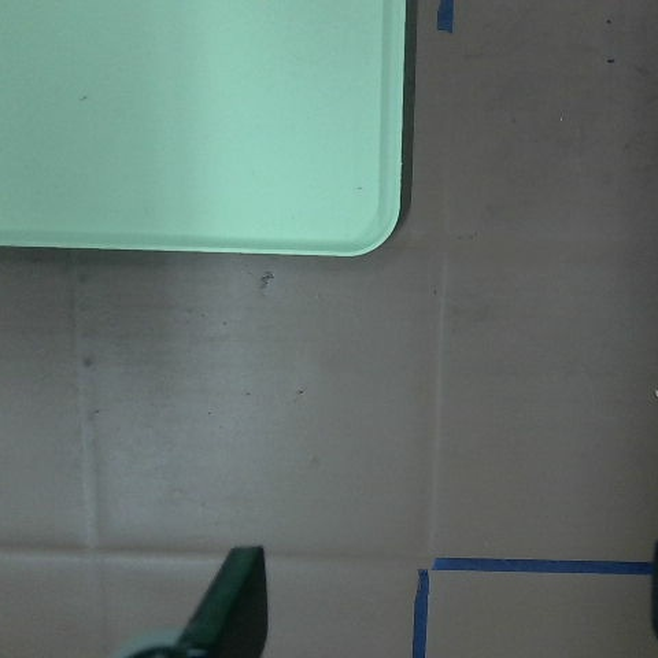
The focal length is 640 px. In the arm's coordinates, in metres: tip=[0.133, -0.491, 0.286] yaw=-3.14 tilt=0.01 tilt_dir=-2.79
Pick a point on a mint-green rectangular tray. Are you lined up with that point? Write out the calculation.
Mint-green rectangular tray: pixel (174, 124)
Going straight down, the gripper lands at: (424, 366)
Error right in the picture ≈ -0.161 m
Error up in the picture ≈ 0.166 m
Picture right, in the arm's axes = (cos(yaw), sin(yaw)) = (cos(-3.14), sin(-3.14)) = (-1.000, -0.002)
Picture up, in the arm's axes = (-sin(yaw), cos(yaw)) = (0.002, -1.000)
Move = error right × picture right + error up × picture up = -0.161 × (-1.000, -0.002) + 0.166 × (0.002, -1.000) = (0.161, -0.166) m
Target = tip + move = (0.133, -0.491) + (0.161, -0.166) = (0.294, -0.657) m
Length of the move = √(0.161² + (-0.166)²) = 0.231 m
Lined up (within 0.02 m)? 0.231 ≥ 0.02, so no
